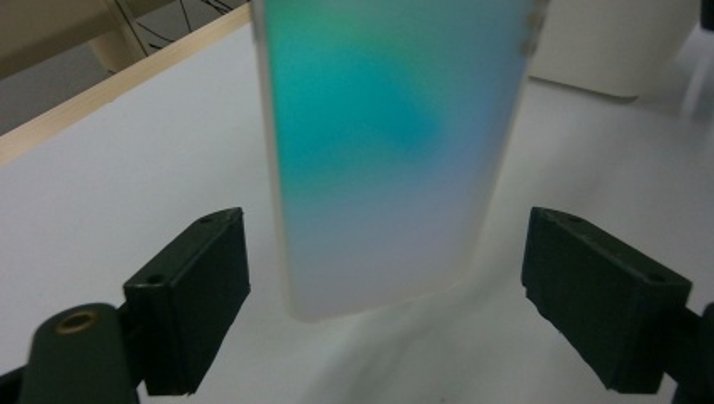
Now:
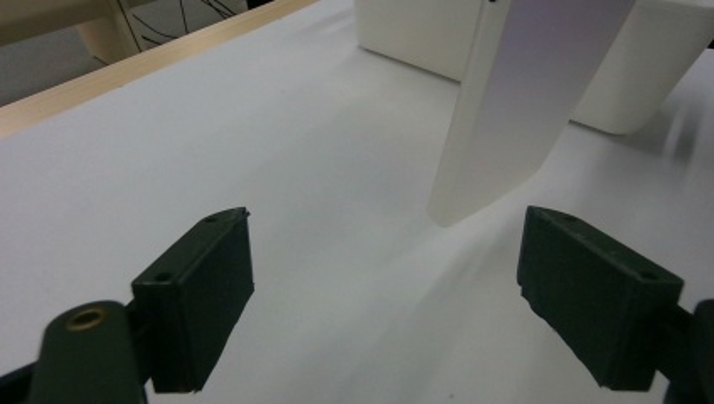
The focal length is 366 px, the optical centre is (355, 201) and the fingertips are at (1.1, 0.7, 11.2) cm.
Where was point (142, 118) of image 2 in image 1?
[134, 128]
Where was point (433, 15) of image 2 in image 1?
out of view
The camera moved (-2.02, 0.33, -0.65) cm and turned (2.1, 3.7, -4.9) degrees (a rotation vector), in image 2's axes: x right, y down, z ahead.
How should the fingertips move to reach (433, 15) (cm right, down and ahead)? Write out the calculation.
In image 1: out of view, so can't triangulate
Estimated depth ≈ 29.7 cm
Right of the camera = (x - centre x) × depth / focal length = (433 - 355) × 29.7 / 366 = 6.3 cm
Down from the camera = (y - centre y) × depth / focal length = (15 - 201) × 29.7 / 366 = -15.1 cm
From the fingertips = (right, down, depth) - fingertips = (6.3, -15.1, 29.7) - (1.1, 0.7, 11.2) = (5.2, -15.8, 18.5) cm
Between the fingers? no
